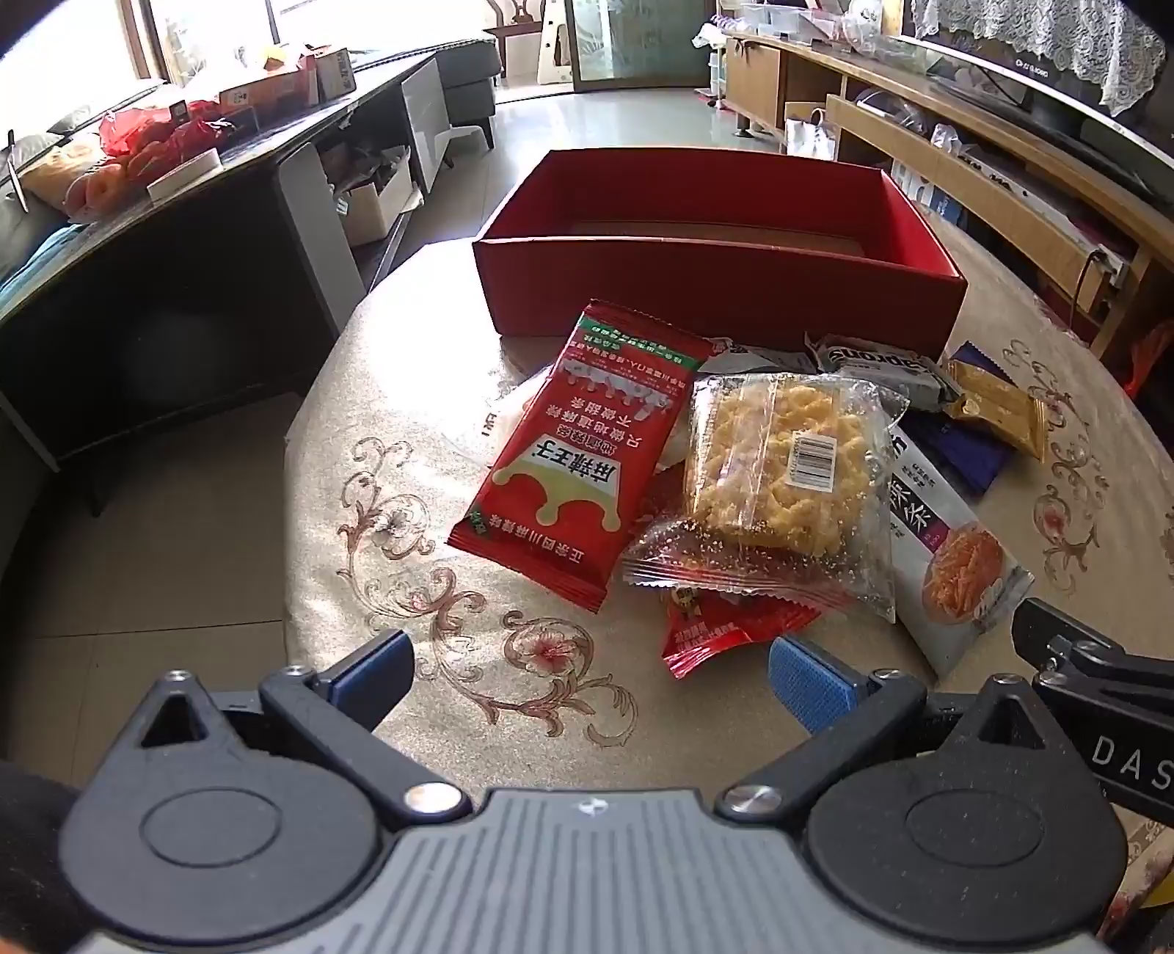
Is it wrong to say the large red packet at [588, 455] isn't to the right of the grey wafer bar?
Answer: no
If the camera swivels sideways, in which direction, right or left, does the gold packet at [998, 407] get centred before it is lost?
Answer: right
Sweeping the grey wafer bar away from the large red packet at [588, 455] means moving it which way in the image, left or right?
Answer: right
